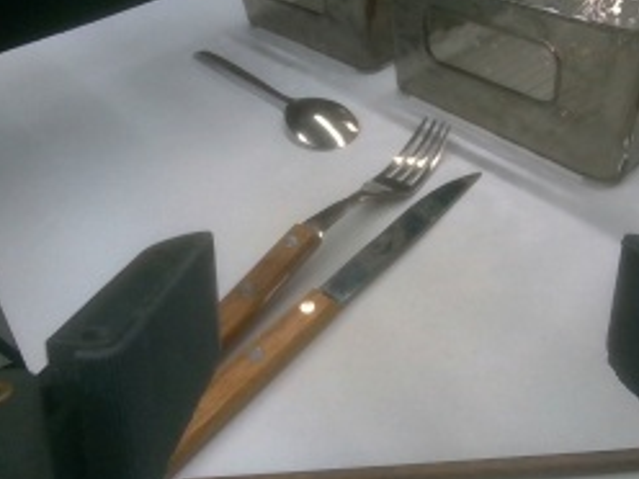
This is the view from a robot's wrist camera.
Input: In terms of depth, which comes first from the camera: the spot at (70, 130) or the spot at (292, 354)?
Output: I'd say the spot at (292, 354).
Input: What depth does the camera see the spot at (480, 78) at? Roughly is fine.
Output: The depth is 28 cm.
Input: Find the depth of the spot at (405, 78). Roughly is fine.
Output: Roughly 33 cm from the viewpoint.
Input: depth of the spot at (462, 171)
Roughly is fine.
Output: Roughly 28 cm.
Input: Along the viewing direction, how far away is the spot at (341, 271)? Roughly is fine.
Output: That's 24 cm.
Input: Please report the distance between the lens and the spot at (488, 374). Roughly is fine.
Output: It's roughly 20 cm from the lens.
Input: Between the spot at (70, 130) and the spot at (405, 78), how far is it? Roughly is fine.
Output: I'd say 22 cm.
